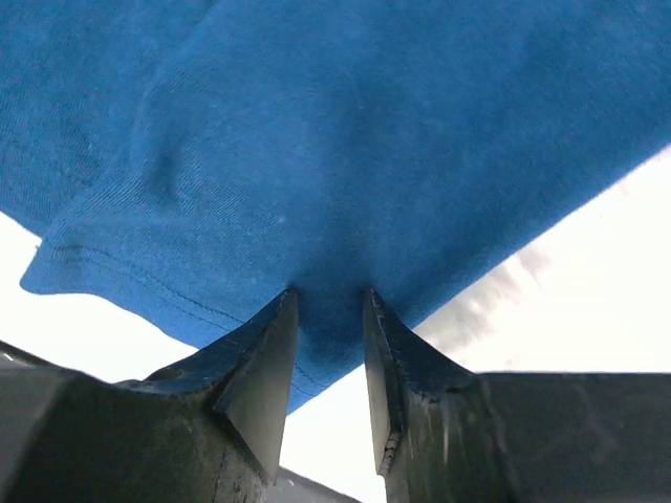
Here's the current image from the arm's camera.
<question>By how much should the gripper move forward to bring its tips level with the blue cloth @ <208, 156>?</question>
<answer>0.8 inches forward.</answer>
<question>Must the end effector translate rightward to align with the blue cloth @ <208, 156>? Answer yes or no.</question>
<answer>no</answer>
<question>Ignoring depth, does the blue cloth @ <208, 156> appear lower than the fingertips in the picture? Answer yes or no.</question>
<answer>No.</answer>
